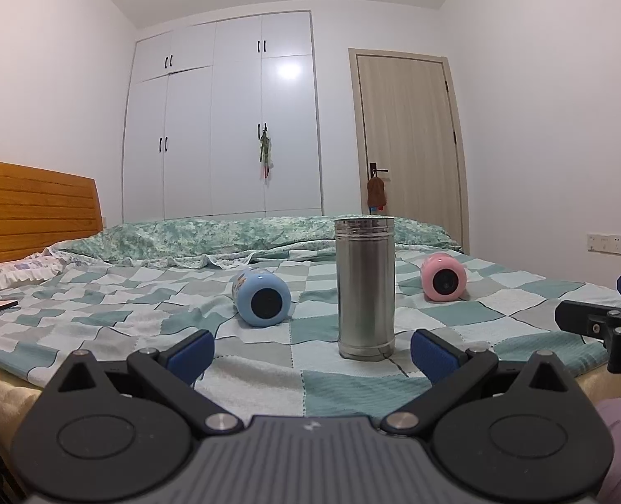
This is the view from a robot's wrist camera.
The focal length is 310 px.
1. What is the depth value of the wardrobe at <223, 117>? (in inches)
89.6 inches from the camera.
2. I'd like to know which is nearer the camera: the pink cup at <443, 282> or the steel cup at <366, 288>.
Should be the steel cup.
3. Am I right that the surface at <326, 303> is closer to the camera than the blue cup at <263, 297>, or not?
Nope
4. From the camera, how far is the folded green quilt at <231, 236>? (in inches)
Close to 48.4 inches.
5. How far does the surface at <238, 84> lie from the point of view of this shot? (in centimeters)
The depth is 225.0 centimeters.
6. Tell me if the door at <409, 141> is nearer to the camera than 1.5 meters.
Nope
